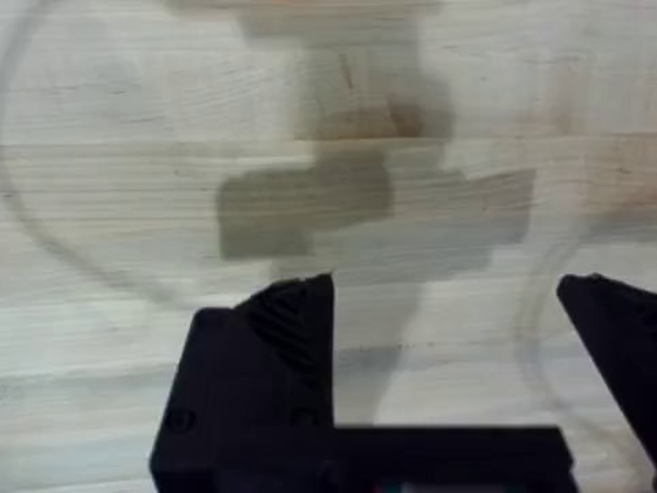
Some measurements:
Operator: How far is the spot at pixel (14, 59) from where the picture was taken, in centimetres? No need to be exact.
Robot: Approximately 25 centimetres.
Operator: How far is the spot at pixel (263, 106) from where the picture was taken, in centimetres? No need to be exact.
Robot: Approximately 27 centimetres.
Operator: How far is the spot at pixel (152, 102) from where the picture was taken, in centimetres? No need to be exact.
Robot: Approximately 26 centimetres.
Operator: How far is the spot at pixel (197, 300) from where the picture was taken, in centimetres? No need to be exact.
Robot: Approximately 30 centimetres.
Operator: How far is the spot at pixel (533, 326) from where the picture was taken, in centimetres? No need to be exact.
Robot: Approximately 34 centimetres.
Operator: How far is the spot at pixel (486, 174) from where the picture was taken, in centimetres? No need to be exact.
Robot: Approximately 30 centimetres.
